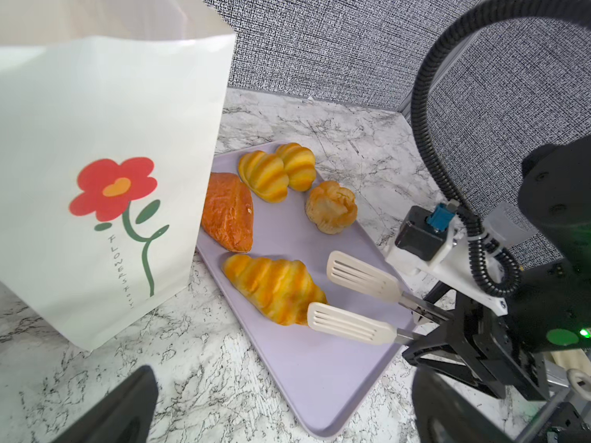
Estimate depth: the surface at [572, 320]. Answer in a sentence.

The surface at [572, 320] lies at roughly 179 mm from the camera.

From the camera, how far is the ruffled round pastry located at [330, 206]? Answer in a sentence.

The estimated depth of the ruffled round pastry located at [330, 206] from the camera is 409 mm.

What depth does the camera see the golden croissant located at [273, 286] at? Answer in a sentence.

The golden croissant located at [273, 286] has a depth from the camera of 296 mm.

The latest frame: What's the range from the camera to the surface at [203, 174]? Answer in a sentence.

The distance between the lens and the surface at [203, 174] is 160 mm.

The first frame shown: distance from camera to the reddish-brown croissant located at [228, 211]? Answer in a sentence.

Seen from the camera, the reddish-brown croissant located at [228, 211] lies at a depth of 335 mm.

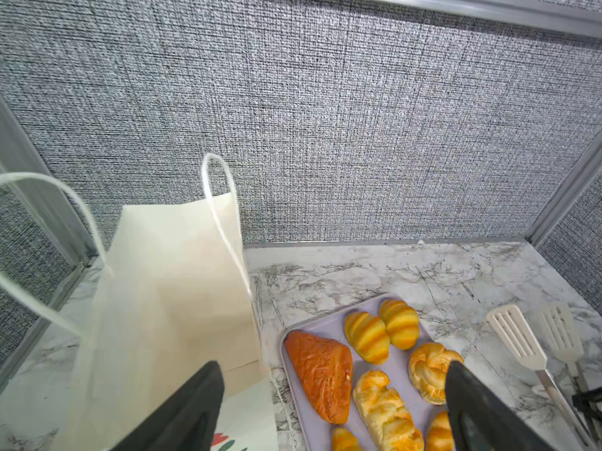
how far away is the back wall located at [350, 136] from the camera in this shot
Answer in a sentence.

In camera coordinates, the back wall located at [350, 136] has a depth of 523 mm.

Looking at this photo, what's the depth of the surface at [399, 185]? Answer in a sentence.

Along the camera's viewing axis, the surface at [399, 185] is 594 mm out.

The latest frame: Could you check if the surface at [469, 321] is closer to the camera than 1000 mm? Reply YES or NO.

YES

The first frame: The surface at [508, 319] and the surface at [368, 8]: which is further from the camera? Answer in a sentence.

Looking at the surface at [508, 319] and the surface at [368, 8], the one further back is the surface at [368, 8].

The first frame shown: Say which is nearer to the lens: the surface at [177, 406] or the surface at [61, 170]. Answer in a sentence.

Of the two, the surface at [177, 406] and the surface at [61, 170], the one nearest the camera is the surface at [61, 170].

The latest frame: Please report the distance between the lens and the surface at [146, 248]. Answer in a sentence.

The picture puts the surface at [146, 248] at a depth of 307 mm.

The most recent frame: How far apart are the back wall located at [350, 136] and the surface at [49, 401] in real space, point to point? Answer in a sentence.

A straight line from the back wall located at [350, 136] to the surface at [49, 401] would be 623 mm long.

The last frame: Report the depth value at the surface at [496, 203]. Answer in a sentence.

The estimated depth of the surface at [496, 203] from the camera is 635 mm.

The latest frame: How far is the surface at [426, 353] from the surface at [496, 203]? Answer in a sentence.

The surface at [426, 353] and the surface at [496, 203] sit about 487 mm from each other.

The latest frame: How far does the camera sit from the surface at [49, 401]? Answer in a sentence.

From the look of it, the surface at [49, 401] is 395 mm from the camera.

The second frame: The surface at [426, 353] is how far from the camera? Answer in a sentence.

The surface at [426, 353] is at a depth of 387 mm.

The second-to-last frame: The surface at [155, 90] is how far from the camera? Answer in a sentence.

The range from the camera to the surface at [155, 90] is 98 mm.

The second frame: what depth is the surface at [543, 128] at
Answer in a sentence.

From where the picture was taken, the surface at [543, 128] is about 516 mm away.

